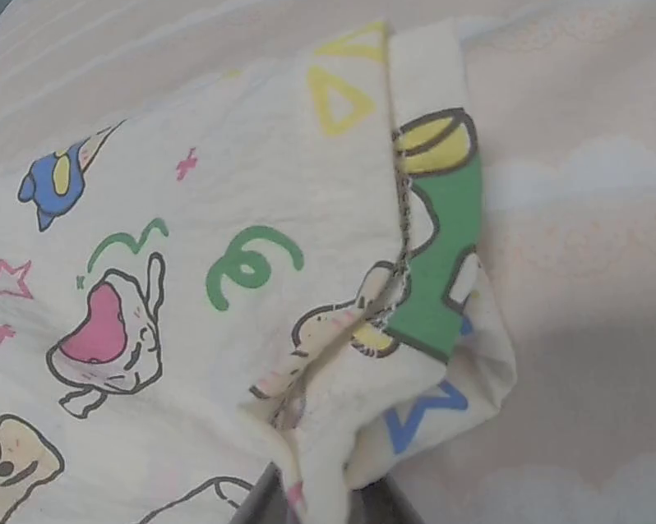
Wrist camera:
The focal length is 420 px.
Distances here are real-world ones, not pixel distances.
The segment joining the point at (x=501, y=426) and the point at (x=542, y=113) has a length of 8.5 cm.
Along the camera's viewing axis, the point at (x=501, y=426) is 8.0 cm out.
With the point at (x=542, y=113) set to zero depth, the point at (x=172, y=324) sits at -2.1 cm.
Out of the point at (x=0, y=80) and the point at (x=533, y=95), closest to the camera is the point at (x=533, y=95).
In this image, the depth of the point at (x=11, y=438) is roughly 9.9 cm.
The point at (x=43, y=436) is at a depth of 9.6 cm.
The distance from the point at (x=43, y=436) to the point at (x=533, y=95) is 16.8 cm.
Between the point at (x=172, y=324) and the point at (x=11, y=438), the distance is 6.8 cm.
